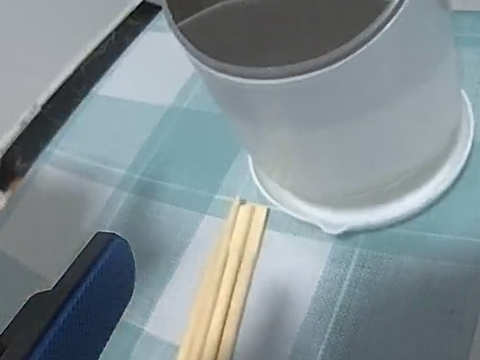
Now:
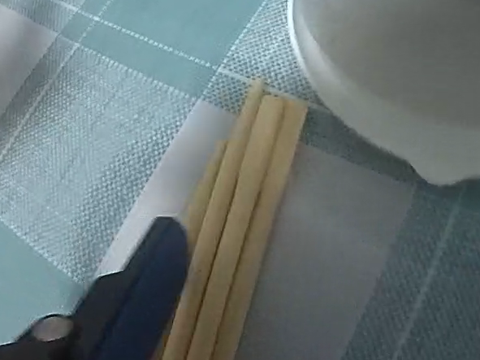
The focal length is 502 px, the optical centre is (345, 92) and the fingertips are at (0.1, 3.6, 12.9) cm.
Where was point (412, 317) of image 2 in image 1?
[334, 315]
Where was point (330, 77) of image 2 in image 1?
[271, 185]
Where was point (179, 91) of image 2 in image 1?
[193, 212]
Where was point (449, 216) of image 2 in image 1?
[353, 255]
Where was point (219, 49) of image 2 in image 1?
[216, 183]
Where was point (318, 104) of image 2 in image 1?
[272, 205]
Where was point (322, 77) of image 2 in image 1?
[268, 187]
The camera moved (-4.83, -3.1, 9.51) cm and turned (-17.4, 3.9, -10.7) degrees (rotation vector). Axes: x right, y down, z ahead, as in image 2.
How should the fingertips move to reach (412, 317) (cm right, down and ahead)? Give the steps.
Match in image 1: (334, 315)
Lens distortion: large, but it has little effect on this depth
With the camera's turn undone = (334, 315) rotated by (17.4, -3.9, 10.7) degrees = (277, 143)
Parallax in y = 143 - 317 = -174 px
Pixels from centre = 143 - 92 = 51 px
Depth = (focal length × move down - pixels from centre × move ahead) / parallax = (502 × (-3.1) - 51 × 9.51) / (-174) = (-1556.2 - 485.01) / (-174) = -2041.21 / (-174) = 11.7 cm
Right of the camera ≈ 1.7 cm
Down from the camera ≈ 5.7 cm
Offset = (right, down, depth) - fingertips = (1.7, 5.7, 11.7) - (0.1, 3.6, 12.9) = (1.6, 2.1, -1.2) cm
Between the fingers? maybe
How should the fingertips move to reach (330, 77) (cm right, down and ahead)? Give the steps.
Match in image 1: (271, 185)
Lens distortion: small
With the camera's turn undone = (271, 185) rotated by (17.4, -3.9, 10.7) degrees = (234, 13)
Parallax in x = 234 - 330 = -96 px
Pixels from centre = 234 - 345 = -111 px
Depth = (focal length × move right - pixels from centre × move ahead) / parallax = (502 × (-4.83) - (-111) × 9.51) / (-96) = (-2424.66 - (-1055.61)) / (-96) = -1369.05 / (-96) = 14.3 cm
Right of the camera = (x - centre x) × depth / focal length = (330 - 345) × 14.3 / 502 = -0.4 cm
Down from the camera = (y - centre y) × depth / focal length = (77 - 92) × 14.3 / 502 = -0.4 cm
Offset = (right, down, depth) - fingertips = (-0.4, -0.4, 14.3) - (0.1, 3.6, 12.9) = (-0.5, -4.0, 1.4) cm
Between the fingers? no
